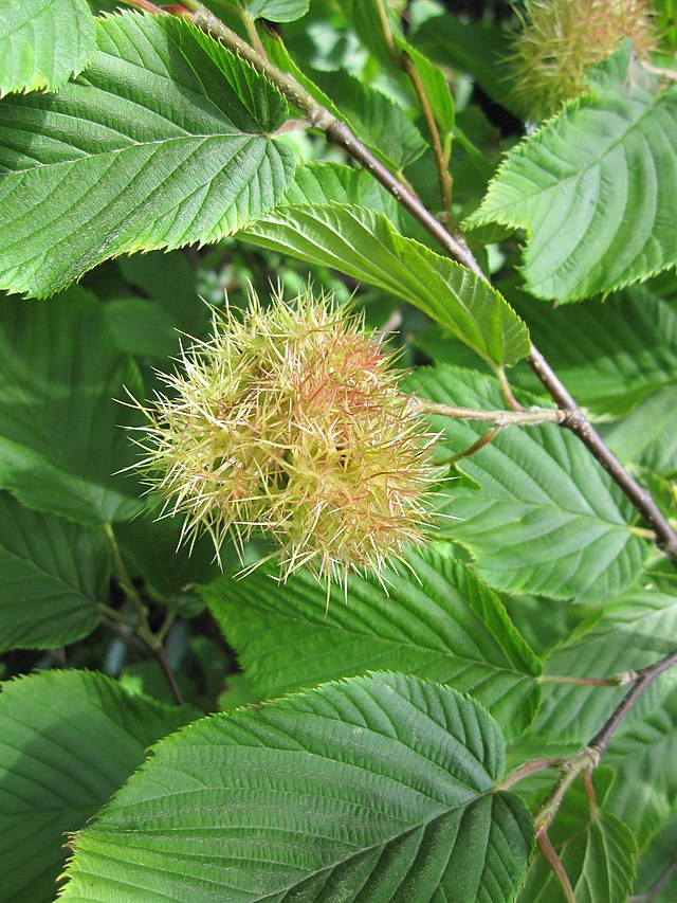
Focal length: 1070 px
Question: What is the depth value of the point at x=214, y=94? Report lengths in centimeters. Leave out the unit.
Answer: 17.0

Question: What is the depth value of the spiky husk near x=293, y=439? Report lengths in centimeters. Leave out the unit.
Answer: 17.5

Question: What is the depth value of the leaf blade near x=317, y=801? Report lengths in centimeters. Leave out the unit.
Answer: 17.6

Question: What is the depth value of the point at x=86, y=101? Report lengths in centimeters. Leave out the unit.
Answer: 16.4

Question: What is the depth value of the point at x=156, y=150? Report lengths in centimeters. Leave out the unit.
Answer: 16.9

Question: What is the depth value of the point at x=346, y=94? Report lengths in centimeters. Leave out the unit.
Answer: 24.5

